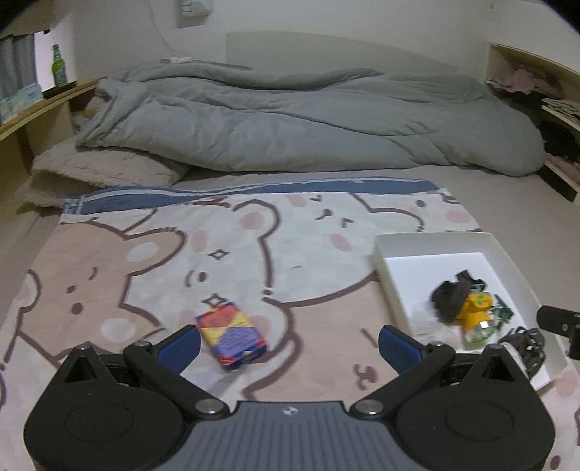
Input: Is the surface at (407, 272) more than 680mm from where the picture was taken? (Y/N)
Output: N
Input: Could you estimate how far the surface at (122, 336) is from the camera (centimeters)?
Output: 33.6cm
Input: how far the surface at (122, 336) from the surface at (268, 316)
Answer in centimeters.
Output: 22.3cm
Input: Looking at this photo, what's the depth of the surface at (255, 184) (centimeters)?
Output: 65.6cm
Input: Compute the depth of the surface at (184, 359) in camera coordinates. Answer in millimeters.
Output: 120mm
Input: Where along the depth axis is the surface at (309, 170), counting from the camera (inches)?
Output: 27.6in
